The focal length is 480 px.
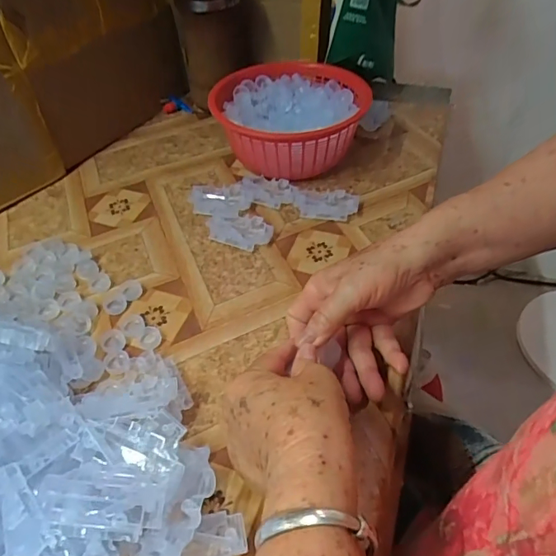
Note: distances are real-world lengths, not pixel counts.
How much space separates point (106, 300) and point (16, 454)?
177 mm

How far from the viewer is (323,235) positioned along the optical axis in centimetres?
49.9

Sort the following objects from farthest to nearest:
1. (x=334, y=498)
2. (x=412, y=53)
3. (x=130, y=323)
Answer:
1. (x=412, y=53)
2. (x=130, y=323)
3. (x=334, y=498)

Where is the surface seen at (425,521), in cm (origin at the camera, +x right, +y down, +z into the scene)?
(12.8, 21.2, 41.5)

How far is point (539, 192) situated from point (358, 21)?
38.6 centimetres

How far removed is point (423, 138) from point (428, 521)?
450 millimetres

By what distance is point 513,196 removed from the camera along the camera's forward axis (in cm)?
34.5

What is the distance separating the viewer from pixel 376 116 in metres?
0.641

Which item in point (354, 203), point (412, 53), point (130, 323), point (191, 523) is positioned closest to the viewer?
point (191, 523)

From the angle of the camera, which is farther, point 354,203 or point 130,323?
point 354,203

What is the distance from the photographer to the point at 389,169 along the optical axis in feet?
1.903

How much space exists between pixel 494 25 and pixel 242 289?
0.919 m

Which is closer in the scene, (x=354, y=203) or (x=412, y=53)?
(x=354, y=203)

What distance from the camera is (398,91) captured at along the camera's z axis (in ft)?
2.310

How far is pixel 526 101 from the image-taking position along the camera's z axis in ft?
3.882

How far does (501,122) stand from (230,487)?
117.5cm

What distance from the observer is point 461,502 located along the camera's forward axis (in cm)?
33.2

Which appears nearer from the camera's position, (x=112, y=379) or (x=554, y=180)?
(x=554, y=180)

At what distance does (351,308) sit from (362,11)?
1.435 ft

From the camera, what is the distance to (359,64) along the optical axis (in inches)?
25.54

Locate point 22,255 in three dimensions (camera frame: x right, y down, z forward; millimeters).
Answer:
(-264, -23, 493)

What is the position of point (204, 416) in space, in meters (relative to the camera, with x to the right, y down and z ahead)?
(-0.056, 0.105, 0.362)

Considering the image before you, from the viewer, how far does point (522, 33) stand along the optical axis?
106.1 centimetres
